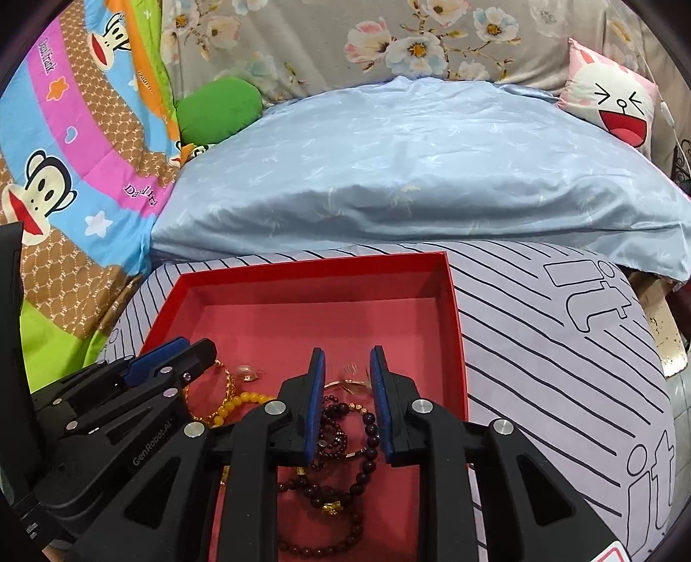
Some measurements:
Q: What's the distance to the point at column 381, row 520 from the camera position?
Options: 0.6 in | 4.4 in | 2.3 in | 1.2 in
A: 4.4 in
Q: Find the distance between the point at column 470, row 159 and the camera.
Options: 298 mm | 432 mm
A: 298 mm
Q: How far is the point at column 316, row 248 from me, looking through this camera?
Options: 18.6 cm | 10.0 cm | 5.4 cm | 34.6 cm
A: 34.6 cm
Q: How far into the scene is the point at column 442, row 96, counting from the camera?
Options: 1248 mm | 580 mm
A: 580 mm
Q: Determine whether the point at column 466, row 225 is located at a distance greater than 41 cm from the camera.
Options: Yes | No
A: No
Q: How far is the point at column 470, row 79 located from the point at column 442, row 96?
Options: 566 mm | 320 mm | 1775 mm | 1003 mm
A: 320 mm
